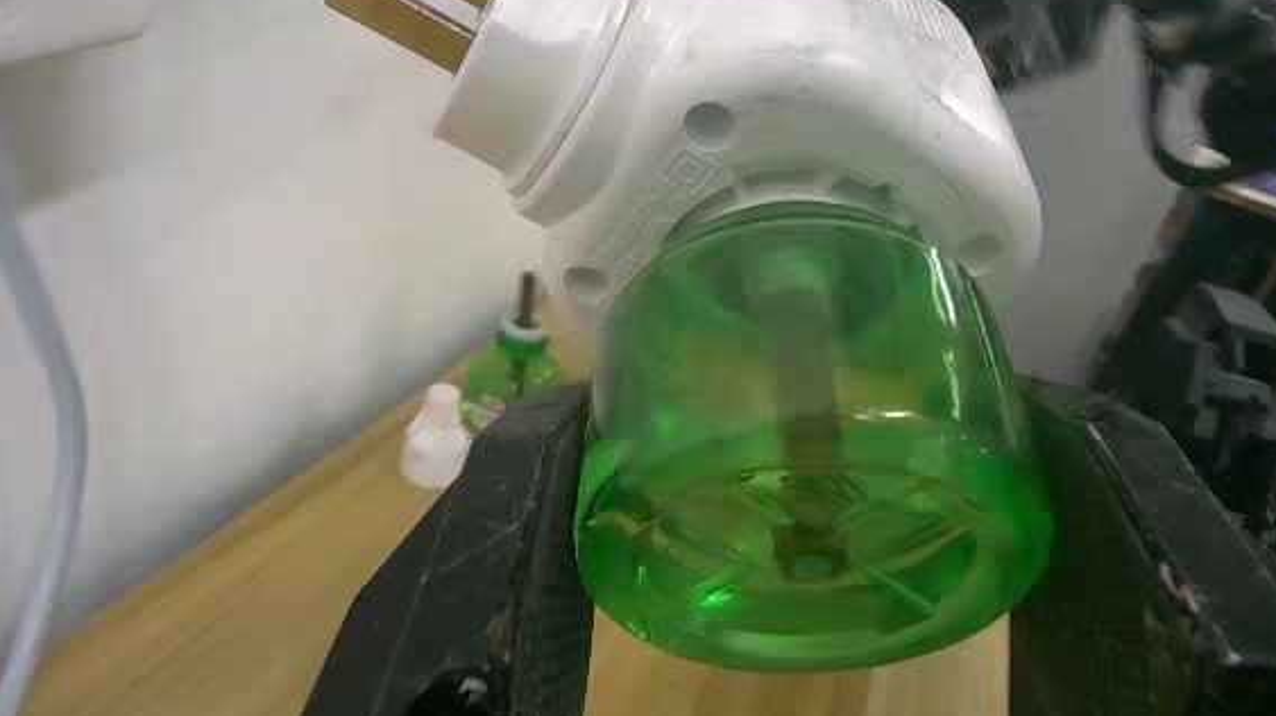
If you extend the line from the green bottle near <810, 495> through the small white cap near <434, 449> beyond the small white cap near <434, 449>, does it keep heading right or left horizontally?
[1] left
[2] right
1
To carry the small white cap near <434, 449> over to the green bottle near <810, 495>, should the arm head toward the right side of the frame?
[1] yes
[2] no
1
